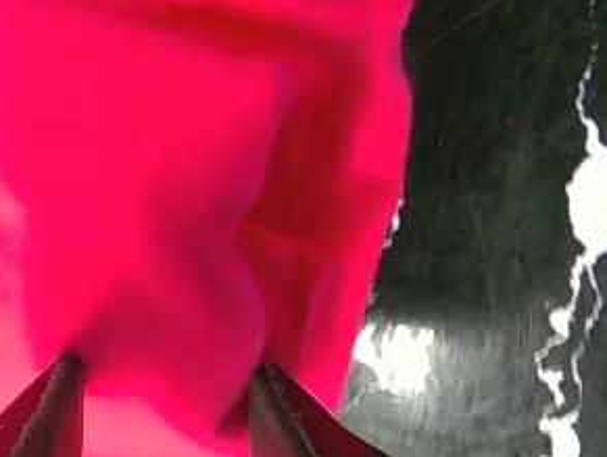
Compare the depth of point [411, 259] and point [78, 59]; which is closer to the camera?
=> point [78, 59]
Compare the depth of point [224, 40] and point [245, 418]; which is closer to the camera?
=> point [224, 40]
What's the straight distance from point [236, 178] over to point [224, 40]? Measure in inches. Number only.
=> 0.9
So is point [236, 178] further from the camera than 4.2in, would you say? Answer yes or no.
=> Yes.
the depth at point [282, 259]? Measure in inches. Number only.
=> 5.6
